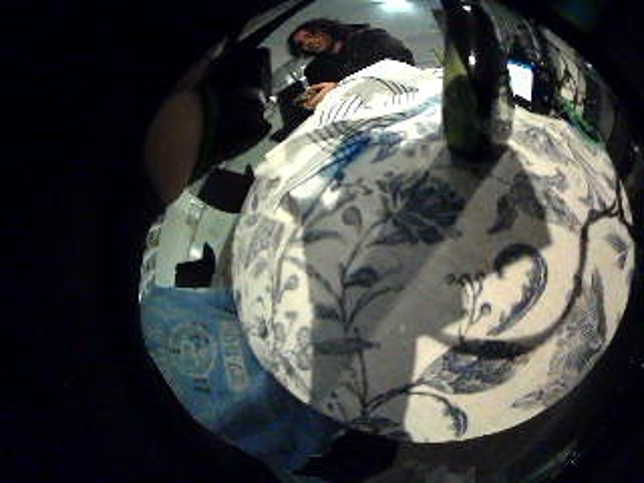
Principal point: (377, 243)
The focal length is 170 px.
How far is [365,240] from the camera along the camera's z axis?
14.6 centimetres

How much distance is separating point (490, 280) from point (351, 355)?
11.8 cm

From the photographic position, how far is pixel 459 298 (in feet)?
0.320

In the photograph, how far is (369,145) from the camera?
0.196m

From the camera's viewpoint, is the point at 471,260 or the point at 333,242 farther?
the point at 333,242

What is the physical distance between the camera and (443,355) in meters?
0.086

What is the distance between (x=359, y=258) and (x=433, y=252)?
6.2cm

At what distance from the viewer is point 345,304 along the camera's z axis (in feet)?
0.429

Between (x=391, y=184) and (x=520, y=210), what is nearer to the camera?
(x=520, y=210)

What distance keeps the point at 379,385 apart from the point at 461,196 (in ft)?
0.542

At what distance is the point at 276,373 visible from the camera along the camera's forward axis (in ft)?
0.419

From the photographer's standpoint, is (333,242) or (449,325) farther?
(333,242)

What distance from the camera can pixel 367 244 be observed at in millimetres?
144

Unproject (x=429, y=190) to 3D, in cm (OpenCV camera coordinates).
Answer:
(4.7, -4.8, 13.9)

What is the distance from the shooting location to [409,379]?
3.45 inches

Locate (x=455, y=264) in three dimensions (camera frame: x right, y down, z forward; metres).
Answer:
(0.055, 0.015, 0.108)

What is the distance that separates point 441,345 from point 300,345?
0.426 feet

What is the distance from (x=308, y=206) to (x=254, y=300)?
150 mm

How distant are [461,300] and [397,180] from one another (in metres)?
0.125

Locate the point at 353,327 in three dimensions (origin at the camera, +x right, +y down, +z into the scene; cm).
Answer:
(-1.9, 6.7, 12.1)

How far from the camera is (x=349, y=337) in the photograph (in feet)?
0.390
